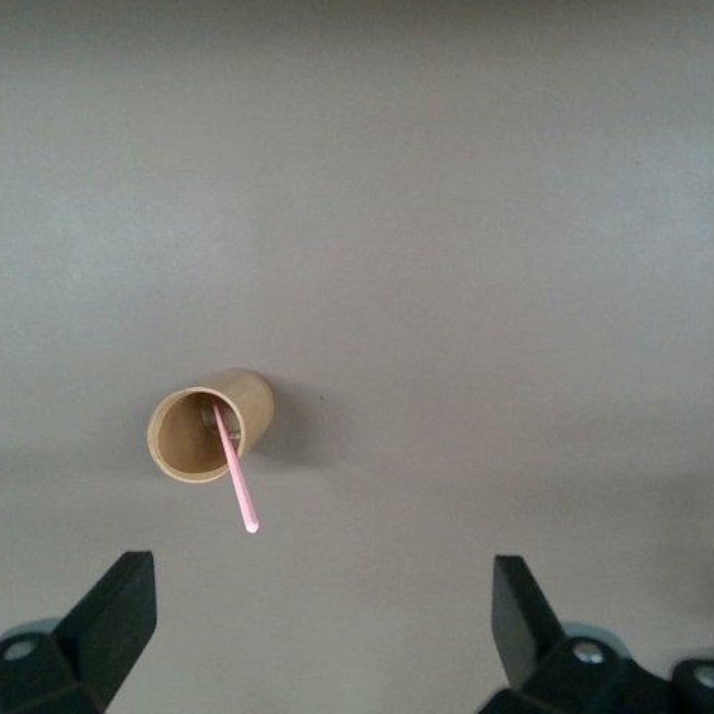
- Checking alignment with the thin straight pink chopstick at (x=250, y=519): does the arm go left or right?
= left
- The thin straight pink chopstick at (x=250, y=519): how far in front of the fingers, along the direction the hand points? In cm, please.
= 23.6
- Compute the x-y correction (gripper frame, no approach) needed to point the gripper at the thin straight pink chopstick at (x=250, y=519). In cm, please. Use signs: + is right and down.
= -7.0, 8.2
